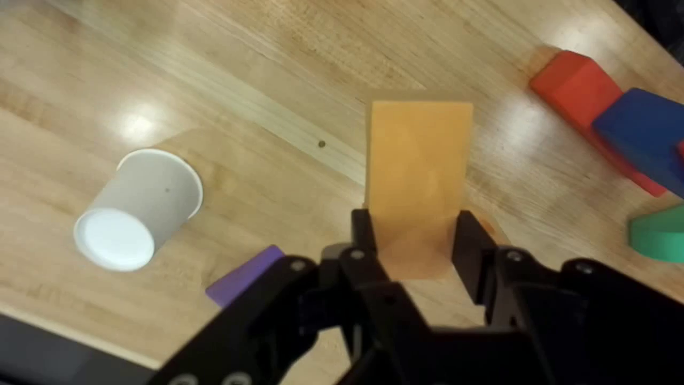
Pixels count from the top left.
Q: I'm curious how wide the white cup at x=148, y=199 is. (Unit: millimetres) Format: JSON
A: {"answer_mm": 61}
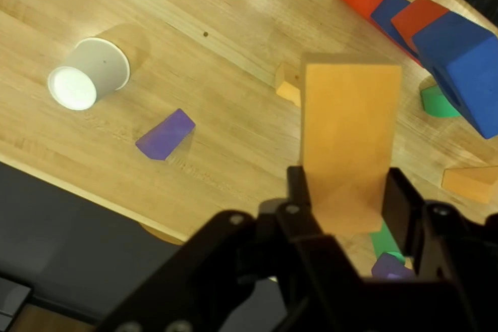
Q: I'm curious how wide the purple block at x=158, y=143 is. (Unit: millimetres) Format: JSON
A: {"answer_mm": 43}
